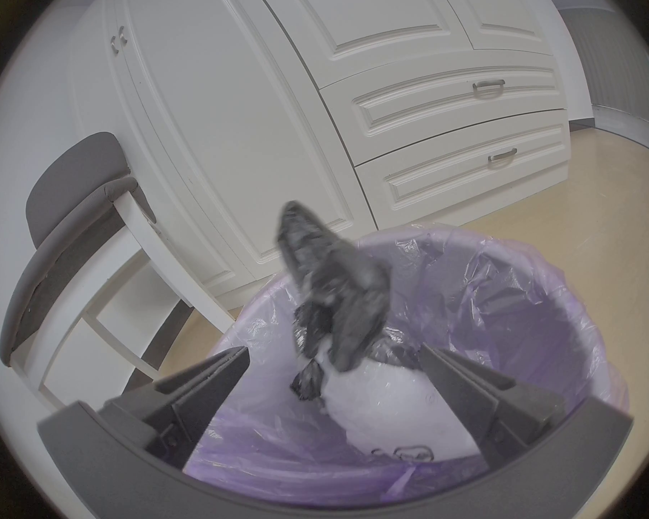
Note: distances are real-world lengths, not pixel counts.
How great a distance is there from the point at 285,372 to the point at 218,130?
485 mm

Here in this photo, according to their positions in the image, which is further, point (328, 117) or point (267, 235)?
point (267, 235)

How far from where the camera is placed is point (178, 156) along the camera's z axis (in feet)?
1.192

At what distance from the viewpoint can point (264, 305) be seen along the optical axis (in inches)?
6.25

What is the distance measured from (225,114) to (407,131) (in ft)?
1.329

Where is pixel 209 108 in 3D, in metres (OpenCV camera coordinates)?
(-0.265, -0.342, 0.306)

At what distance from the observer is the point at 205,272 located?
0.573 meters

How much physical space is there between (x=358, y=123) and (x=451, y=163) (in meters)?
0.244

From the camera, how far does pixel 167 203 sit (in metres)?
0.434

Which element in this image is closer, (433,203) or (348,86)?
(348,86)

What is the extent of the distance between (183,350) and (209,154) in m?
0.723

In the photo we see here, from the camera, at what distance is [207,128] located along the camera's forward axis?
0.333m

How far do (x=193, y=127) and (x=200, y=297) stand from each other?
40.5 cm

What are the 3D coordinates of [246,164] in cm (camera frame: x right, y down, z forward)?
(-18.3, -22.0, 38.6)

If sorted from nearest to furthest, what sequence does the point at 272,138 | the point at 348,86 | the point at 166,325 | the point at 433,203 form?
the point at 348,86
the point at 272,138
the point at 433,203
the point at 166,325

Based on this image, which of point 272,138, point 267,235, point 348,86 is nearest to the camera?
point 348,86

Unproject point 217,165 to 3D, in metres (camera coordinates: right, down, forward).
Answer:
(-0.261, -0.227, 0.384)

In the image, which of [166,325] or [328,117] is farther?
[166,325]

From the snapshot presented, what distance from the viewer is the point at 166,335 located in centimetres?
67.6

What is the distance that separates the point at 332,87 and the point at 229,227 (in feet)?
1.387

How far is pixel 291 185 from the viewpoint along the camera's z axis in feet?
1.358

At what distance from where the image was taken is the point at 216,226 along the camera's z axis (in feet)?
1.563

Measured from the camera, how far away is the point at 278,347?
5.94 inches
